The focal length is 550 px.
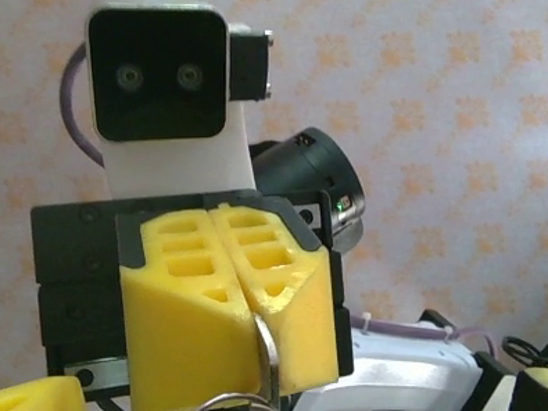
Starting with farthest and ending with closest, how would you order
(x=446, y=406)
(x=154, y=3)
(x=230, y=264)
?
1. (x=446, y=406)
2. (x=154, y=3)
3. (x=230, y=264)

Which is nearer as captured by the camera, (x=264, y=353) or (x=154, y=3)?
(x=264, y=353)

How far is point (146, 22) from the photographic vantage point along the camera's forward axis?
6.26 inches

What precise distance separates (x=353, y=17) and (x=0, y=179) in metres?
0.55

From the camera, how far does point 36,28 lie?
2.481 feet

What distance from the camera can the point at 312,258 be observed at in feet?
0.42

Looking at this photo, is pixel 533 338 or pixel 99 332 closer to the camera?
pixel 99 332

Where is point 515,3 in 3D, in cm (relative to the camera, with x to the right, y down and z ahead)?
(35.2, -29.4, 77.1)

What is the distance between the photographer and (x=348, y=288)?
80.2cm

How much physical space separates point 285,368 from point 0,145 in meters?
0.77

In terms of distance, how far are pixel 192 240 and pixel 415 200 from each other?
695 mm

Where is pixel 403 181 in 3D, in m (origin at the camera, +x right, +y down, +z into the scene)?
(0.189, -0.036, 0.792)

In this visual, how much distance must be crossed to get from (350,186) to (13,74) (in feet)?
2.13

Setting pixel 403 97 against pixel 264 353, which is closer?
pixel 264 353

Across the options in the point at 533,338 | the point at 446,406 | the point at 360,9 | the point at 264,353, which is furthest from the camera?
the point at 533,338

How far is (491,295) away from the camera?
81.1 centimetres

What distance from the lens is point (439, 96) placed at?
2.564 feet

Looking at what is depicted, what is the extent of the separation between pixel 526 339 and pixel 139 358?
0.83 meters

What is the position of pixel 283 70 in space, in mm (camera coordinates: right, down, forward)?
(14, -192, 772)

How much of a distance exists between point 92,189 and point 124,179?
0.63 meters

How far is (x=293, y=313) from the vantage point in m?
0.11

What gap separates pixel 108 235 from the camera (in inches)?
6.77

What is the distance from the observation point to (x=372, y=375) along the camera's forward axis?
0.35 meters
